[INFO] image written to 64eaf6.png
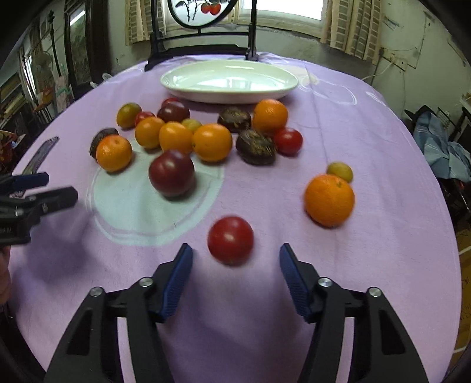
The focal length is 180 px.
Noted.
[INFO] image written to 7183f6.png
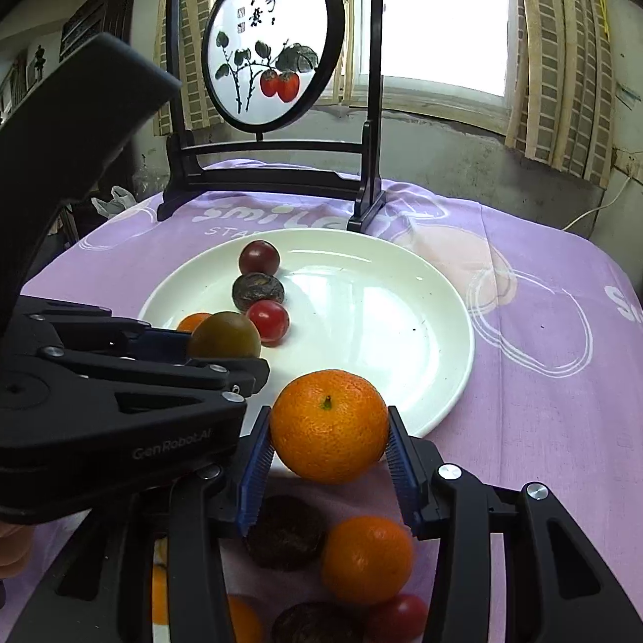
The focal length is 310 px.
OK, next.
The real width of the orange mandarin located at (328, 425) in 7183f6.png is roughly 41 millimeters.
